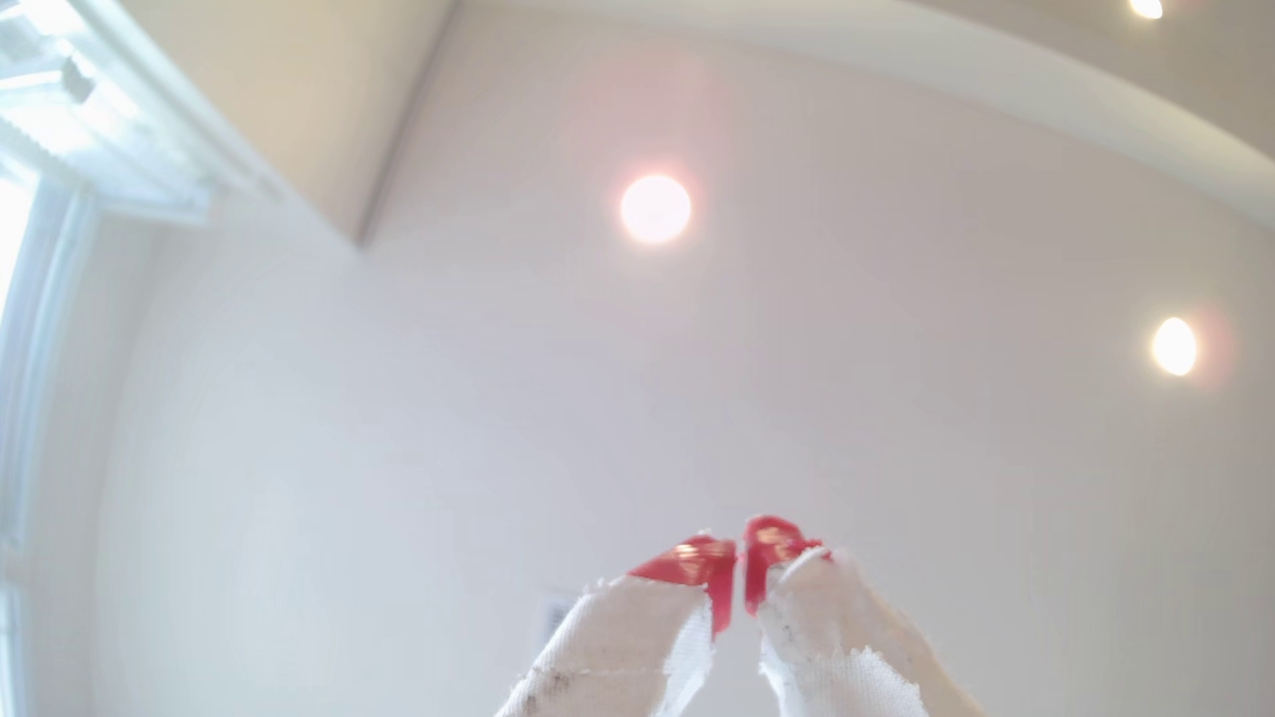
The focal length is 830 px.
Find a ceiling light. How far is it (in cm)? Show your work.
Position in the image: (654, 208)
Edge pixels: (623, 222), (689, 195)
Apparent size = sqrt((689 - 623)^2 + (222 - 195)^2) = 71 px
Real size ≈ 6.8 cm
Depth = focal length * real size / apparent size = 830 * 6.8 / 71 = 79.5 cm
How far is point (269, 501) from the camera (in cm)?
75.7
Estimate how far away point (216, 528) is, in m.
0.757
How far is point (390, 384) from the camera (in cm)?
76.3
